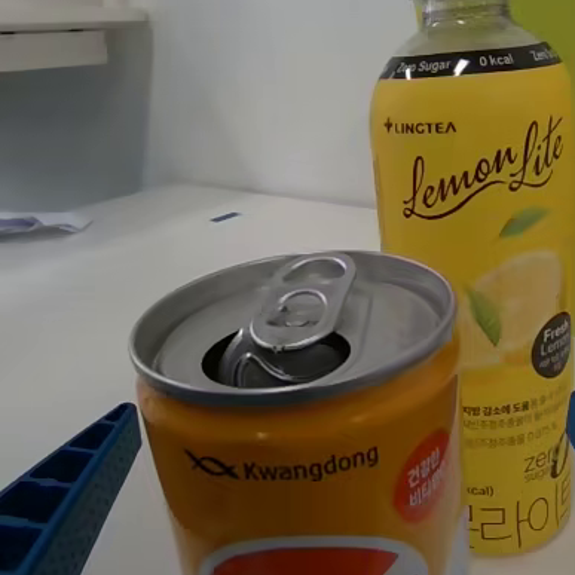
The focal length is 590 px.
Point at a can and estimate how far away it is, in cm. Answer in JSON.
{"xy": [311, 496], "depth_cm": 7.4}
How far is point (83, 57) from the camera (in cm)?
85.9
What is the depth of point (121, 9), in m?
0.827
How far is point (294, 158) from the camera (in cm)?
72.9
